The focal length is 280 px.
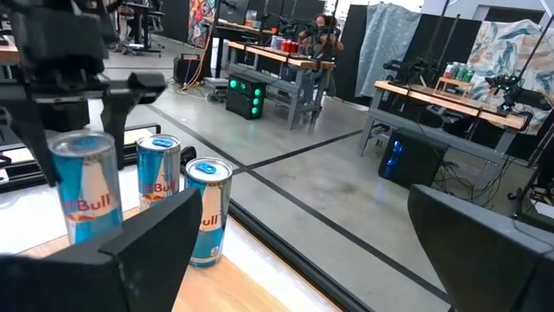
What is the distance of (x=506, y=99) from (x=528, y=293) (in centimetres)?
312.7

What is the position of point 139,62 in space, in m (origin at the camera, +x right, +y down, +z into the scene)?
(-2.490, -1.685, 4.997)

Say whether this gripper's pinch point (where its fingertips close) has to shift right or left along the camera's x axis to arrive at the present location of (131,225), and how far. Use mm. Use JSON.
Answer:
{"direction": "left", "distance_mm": 49}

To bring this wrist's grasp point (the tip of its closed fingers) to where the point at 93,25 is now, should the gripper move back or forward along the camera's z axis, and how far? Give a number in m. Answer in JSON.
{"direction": "forward", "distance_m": 0.121}

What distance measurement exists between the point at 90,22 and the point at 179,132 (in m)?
2.833

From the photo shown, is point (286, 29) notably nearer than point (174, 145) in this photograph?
No

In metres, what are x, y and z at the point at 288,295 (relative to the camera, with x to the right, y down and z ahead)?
(0.017, 0.200, 0.396)

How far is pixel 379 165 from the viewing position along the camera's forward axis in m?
3.017

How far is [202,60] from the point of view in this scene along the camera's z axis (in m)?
4.600

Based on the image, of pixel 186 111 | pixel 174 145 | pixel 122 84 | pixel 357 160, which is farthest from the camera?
pixel 186 111

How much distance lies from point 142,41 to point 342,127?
4.666m

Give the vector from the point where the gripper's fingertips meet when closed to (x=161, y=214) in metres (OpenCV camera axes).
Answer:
(-0.044, -0.002, -0.029)

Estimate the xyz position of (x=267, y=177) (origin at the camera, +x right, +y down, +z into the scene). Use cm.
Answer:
(-8.5, 18.1, 236.0)

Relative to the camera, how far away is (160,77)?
0.320 metres

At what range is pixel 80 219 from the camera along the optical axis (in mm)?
276

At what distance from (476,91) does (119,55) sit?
5.762m

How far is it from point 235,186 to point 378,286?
3.885 feet

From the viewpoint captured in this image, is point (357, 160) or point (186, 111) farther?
point (186, 111)

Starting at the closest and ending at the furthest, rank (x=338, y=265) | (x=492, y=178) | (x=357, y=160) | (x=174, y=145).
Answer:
(x=174, y=145), (x=338, y=265), (x=492, y=178), (x=357, y=160)

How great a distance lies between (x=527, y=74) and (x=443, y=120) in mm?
1198

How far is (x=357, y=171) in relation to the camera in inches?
109.66

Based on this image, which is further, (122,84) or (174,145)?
(174,145)

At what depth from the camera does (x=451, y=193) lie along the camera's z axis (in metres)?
2.515

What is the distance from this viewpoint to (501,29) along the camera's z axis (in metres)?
3.241

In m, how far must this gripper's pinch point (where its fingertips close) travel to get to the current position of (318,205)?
2.046

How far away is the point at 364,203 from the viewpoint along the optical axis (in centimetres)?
225.4

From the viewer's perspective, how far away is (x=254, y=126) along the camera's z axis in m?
3.489
